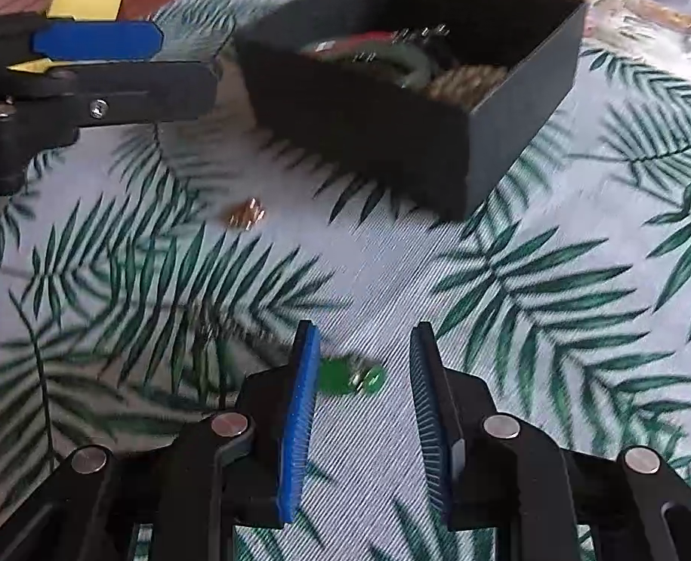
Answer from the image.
Q1. Quick check: how far is the green trinket @ x=360, y=378 from the point at x=152, y=516? Give it in mm. Leave out the unit.
A1. 84

Q2. Given the green trinket @ x=360, y=378 and the point at x=496, y=486, return the one farther from the camera.
A2. green trinket @ x=360, y=378

Q3. Work out how far the point at x=450, y=347 is from the camera's viewpoint. Give it in mm. Leave out the unit.
A3. 151

Q4. How much distance lies between the point at x=496, y=486 and the point at x=7, y=454, point to point? Give it in mm. Leave out the unit.
A4. 178

